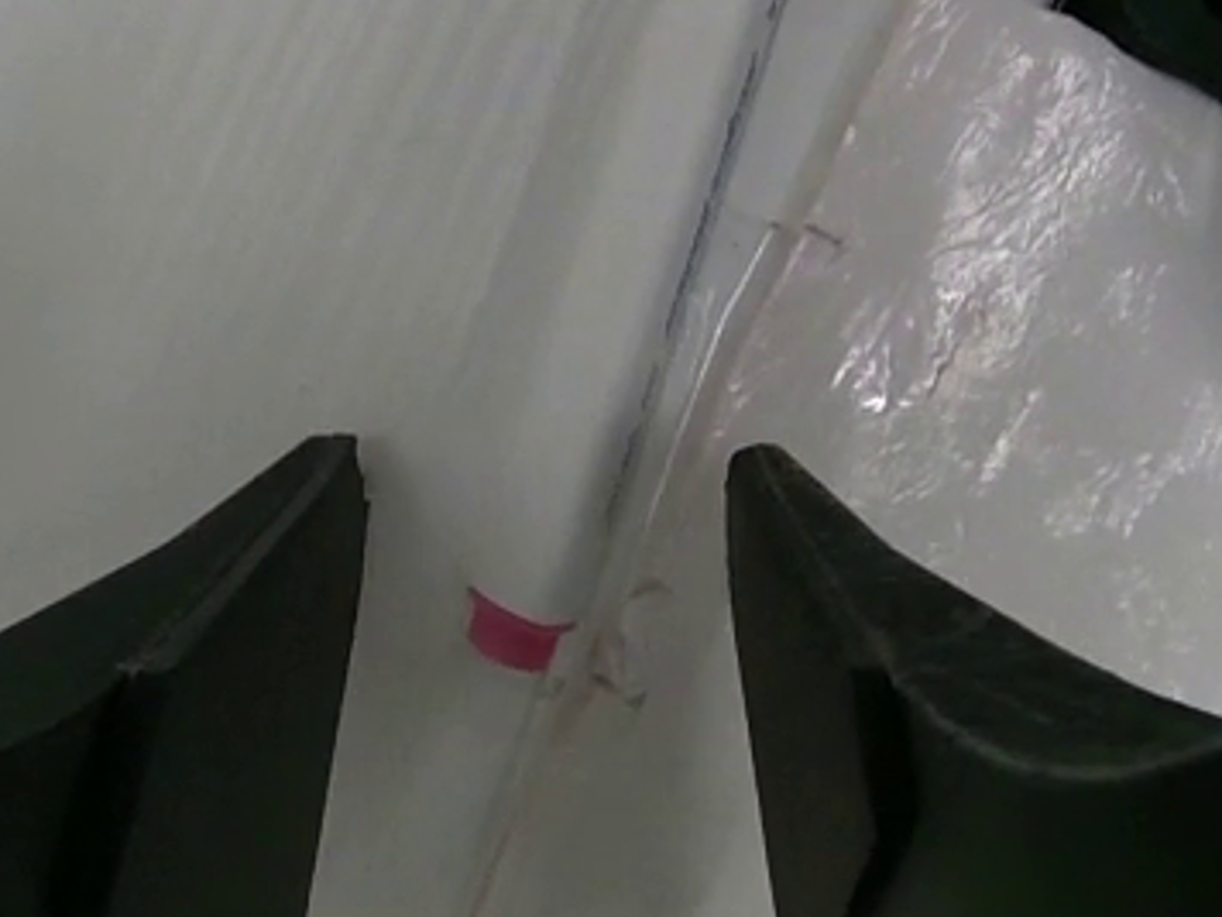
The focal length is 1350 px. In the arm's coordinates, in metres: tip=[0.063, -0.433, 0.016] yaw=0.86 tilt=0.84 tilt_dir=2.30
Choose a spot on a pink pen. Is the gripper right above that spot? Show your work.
Pink pen: at (557, 389)
Spot straight below the gripper: (536, 462)
Offset right in the picture ≈ 0.002 m
Offset up in the picture ≈ 0.008 m
Picture right, in the arm's axes = (cos(yaw), sin(yaw)) = (cos(0.86), sin(0.86)) = (0.652, 0.758)
Picture up, in the arm's axes = (-sin(yaw), cos(yaw)) = (-0.758, 0.652)
Move = offset right × picture right + offset up × picture up = 0.002 × (0.652, 0.758) + 0.008 × (-0.758, 0.652) = (-0.005, 0.007) m
Target = tip + move = (0.063, -0.433) + (-0.005, 0.007) = (0.058, -0.426) m
Distance to move = √((-0.005)² + 0.007²) = 0.009 m
Lined up (within 0.02 m)? 0.009 < 0.02, so yes
